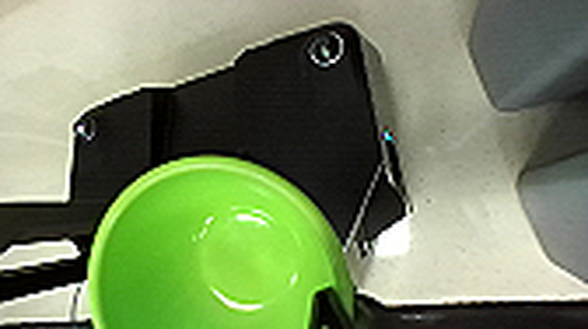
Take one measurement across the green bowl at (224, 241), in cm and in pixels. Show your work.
Actual size ≈ 12.0 cm
Edge pixels: (96, 241), (337, 241)
Size in pixels = 337 - 96 = 241 px
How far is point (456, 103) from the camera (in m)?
0.676
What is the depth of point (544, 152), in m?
0.647
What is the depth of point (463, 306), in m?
0.083
